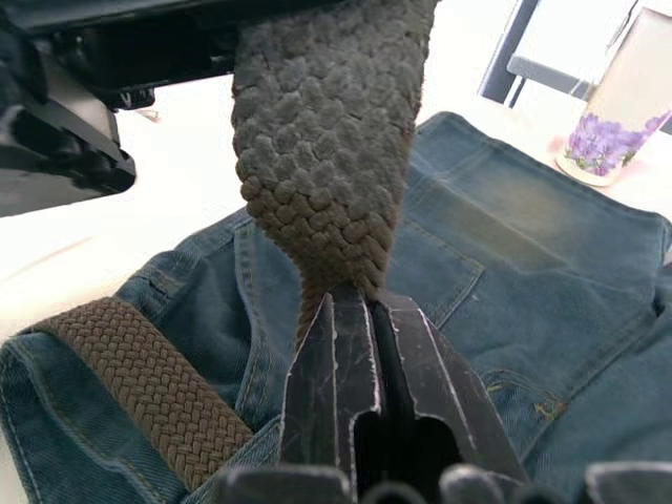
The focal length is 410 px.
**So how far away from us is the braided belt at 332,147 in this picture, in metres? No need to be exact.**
0.09 m

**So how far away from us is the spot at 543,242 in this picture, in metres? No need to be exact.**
0.33 m

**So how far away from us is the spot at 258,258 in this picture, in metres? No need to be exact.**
0.26 m

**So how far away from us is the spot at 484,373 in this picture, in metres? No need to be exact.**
0.23 m

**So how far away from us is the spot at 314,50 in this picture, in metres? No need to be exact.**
0.09 m

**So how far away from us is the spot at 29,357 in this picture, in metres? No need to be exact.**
0.17 m

